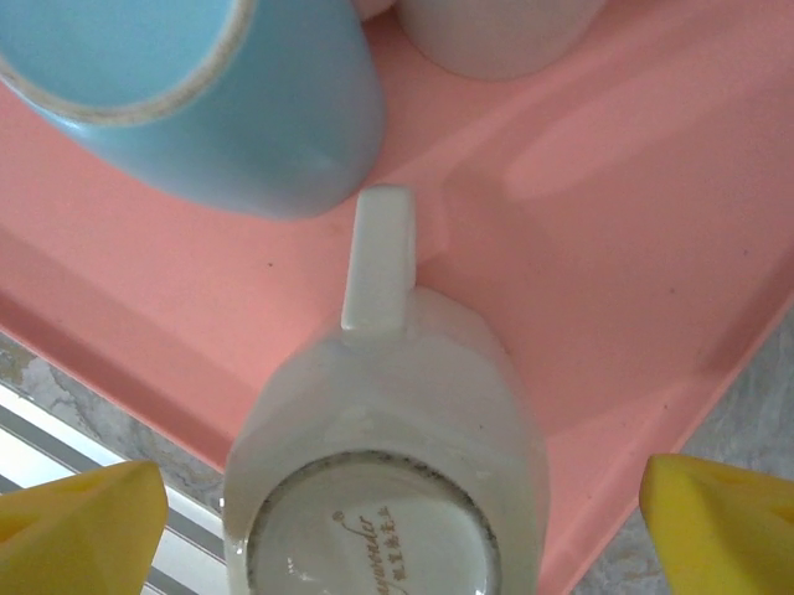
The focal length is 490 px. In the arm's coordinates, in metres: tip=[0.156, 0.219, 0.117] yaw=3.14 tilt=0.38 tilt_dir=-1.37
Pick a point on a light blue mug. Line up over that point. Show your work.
Light blue mug: at (232, 104)
Spot straight below the gripper: (404, 481)
Offset right in the image ~ -0.032 m
Offset up in the image ~ 0.073 m
Image right, in the arm's axes = (cos(yaw), sin(yaw)) = (cos(3.14), sin(3.14)) = (-1.000, 0.002)
Image up, in the arm's axes = (-sin(yaw), cos(yaw)) = (-0.002, -1.000)
Move = offset right * image right + offset up * image up = -0.032 * (-1.000, 0.002) + 0.073 * (-0.002, -1.000) = (0.032, -0.073) m
New position = tip + move = (0.156, 0.219) + (0.032, -0.073) = (0.188, 0.146) m
Length of the move = sqrt(0.032**2 + (-0.073)**2) = 0.080 m
Lined up before moving (within 0.02 m)? 0.080 >= 0.02, so no
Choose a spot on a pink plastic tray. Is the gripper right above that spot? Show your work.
Pink plastic tray: at (608, 192)
Spot straight below the gripper: (404, 481)
Offset right in the image ~ 0.071 m
Offset up in the image ~ 0.066 m
Image right, in the arm's axes = (cos(yaw), sin(yaw)) = (cos(3.14), sin(3.14)) = (-1.000, 0.002)
Image up, in the arm's axes = (-sin(yaw), cos(yaw)) = (-0.002, -1.000)
Move = offset right * image right + offset up * image up = 0.071 * (-1.000, 0.002) + 0.066 * (-0.002, -1.000) = (-0.071, -0.066) m
New position = tip + move = (0.156, 0.219) + (-0.071, -0.066) = (0.085, 0.153) m
Length of the move = sqrt((-0.071)**2 + (-0.066)**2) = 0.097 m
Lined up (within 0.02 m)? 0.097 >= 0.02, so no
